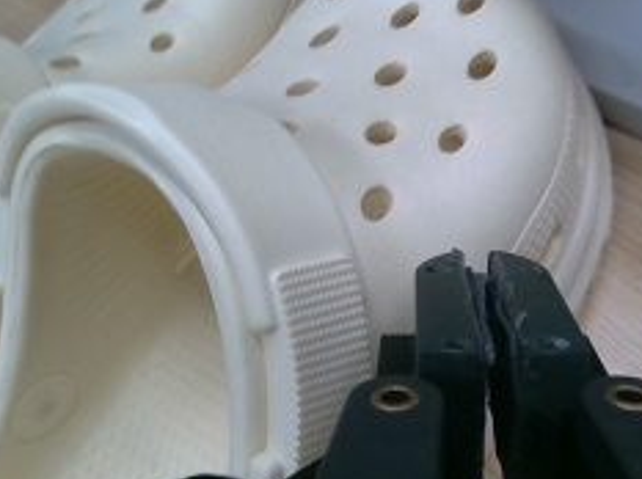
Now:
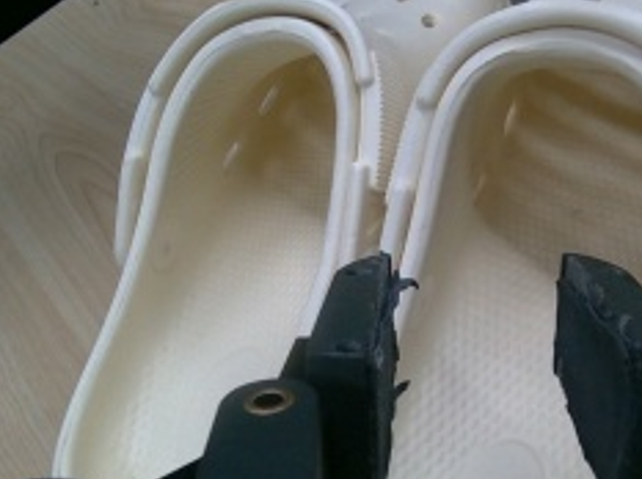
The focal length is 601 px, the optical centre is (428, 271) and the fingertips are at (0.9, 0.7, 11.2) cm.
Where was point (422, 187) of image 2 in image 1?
[8, 287]
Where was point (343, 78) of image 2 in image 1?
out of view
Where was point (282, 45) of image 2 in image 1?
out of view
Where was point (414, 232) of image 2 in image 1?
[4, 339]
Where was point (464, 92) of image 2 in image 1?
[29, 183]
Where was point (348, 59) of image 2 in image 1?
out of view
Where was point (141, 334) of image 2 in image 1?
out of view
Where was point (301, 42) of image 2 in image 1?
out of view
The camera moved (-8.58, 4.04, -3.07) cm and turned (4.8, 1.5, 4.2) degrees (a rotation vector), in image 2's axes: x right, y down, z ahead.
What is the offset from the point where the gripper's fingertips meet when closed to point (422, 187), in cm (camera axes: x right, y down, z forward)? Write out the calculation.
Same point in image 1: (8, 287)
Lens distortion: small
Corrected for the turn = (8, 287) rotated by (-4.8, -1.5, -4.2) degrees = (-15, 371)
Parallax in x = -15 − 422 = -437 px
Pixels from centre = -15 − 428 = -443 px
Depth = (focal length × move right − pixels from centre × move ahead) / parallax = (601 × (-8.58) − (-443) × (-3.07)) / (-437) = (-5156.58 − 1360.01) / (-437) = -6516.59 / (-437) = 14.9 cm
Right of the camera = (x − centre x) × depth / focal length = (422 − 428) × 14.9 / 601 = -0.1 cm
Down from the camera = (y − centre y) × depth / focal length = (187 − 271) × 14.9 / 601 = -2.1 cm
Offset = (right, down, depth) − fingertips = (-0.1, -2.1, 14.9) − (0.9, 0.7, 11.2) = (-1.0, -2.8, 3.7) cm
If I closed now, would that point be between the fingertips? no
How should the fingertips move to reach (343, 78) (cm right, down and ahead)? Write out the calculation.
Same point in image 1: out of view, so can't triangulate
Estimated depth ≈ 15.6 cm
Right of the camera = (x − centre x) × depth / focal length = (343 − 428) × 15.6 / 601 = -2.2 cm
Down from the camera = (y − centre y) × depth / focal length = (78 − 271) × 15.6 / 601 = -5.0 cm
Offset = (right, down, depth) − fingertips = (-2.2, -5.0, 15.6) − (0.9, 0.7, 11.2) = (-3.1, -5.7, 4.4) cm
If I closed now, would that point be between the fingertips? no
